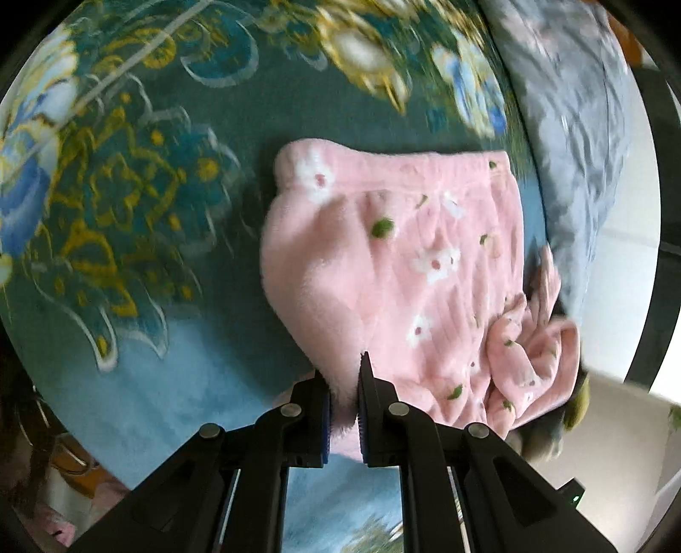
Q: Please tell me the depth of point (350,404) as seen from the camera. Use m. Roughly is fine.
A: The camera is separated from point (350,404) by 0.10 metres.
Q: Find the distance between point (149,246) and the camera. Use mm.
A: The depth of point (149,246) is 123 millimetres.
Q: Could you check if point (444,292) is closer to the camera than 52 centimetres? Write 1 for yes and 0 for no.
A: 1
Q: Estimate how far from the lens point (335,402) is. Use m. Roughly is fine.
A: Point (335,402) has a depth from the camera of 0.10 metres.
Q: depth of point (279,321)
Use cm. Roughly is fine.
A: Measured from the camera, point (279,321) is 18 centimetres away.
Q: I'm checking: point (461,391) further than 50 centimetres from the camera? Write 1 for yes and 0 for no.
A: 0
